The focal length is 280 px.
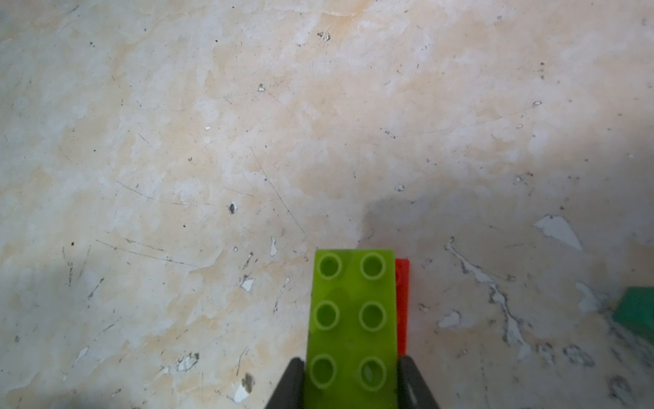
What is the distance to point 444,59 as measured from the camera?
0.519 feet

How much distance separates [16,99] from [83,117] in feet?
0.304

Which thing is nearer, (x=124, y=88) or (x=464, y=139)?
(x=464, y=139)

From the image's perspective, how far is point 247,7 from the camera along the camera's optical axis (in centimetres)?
21.6

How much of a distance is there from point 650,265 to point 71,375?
12.20 inches

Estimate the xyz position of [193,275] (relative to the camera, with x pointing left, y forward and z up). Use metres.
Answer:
(0.079, 0.171, -0.040)

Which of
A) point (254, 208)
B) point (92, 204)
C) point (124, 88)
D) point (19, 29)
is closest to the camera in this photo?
point (254, 208)

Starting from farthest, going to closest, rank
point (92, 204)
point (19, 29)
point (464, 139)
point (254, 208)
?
point (19, 29) > point (92, 204) > point (254, 208) > point (464, 139)

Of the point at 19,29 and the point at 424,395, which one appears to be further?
the point at 19,29

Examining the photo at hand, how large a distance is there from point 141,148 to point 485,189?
0.228 metres

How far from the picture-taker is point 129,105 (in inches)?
8.93

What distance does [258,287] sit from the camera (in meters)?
0.157

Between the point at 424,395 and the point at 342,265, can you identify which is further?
the point at 342,265

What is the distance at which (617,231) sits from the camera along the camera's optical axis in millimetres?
114

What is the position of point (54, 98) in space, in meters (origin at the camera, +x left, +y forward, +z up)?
(0.234, 0.258, 0.084)

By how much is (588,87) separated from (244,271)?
19.9cm

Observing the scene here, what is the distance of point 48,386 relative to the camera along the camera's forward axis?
7.19 inches

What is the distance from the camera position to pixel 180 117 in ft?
0.680

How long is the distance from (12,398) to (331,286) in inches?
9.50

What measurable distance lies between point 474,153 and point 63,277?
0.273 metres

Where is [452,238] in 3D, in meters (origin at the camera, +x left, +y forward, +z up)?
(-0.062, 0.133, -0.016)

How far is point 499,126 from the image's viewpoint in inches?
5.50

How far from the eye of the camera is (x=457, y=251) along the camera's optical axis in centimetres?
13.1
